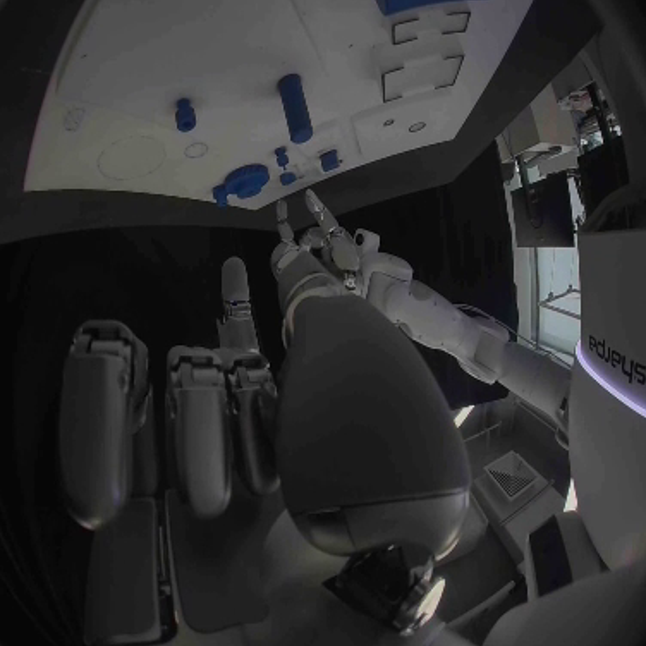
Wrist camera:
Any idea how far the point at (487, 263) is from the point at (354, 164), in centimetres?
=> The Euclidean distance from the point at (487, 263) to the point at (354, 164) measures 119 centimetres.
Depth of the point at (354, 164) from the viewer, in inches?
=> The camera sees the point at (354, 164) at a depth of 13 inches.
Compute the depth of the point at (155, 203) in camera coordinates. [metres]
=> The distance from the camera to the point at (155, 203) is 0.24 metres.
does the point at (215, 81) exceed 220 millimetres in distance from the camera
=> nope
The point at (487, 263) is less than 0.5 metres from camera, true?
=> nope
